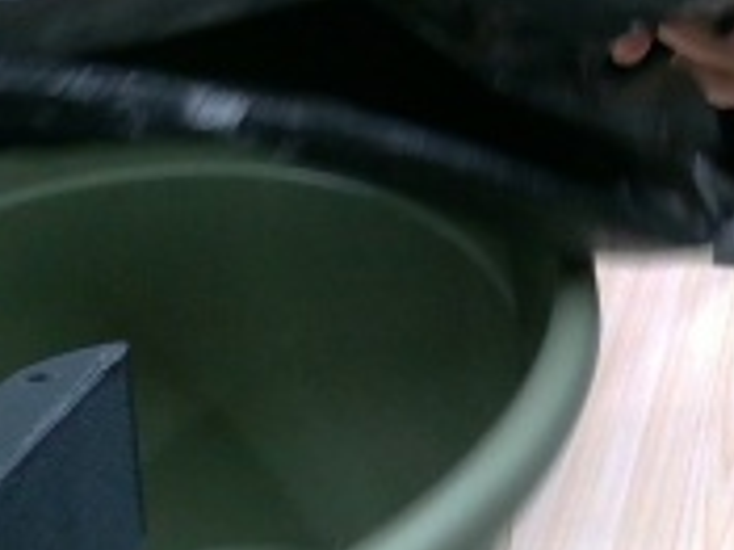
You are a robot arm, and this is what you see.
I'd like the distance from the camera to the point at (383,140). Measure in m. 0.158 m
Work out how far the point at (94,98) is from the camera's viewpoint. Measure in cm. 14.7 cm
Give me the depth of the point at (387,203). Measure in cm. 26.1 cm
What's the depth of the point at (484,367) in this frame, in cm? 24.1 cm
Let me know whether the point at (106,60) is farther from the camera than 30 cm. no
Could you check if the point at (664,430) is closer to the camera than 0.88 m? yes
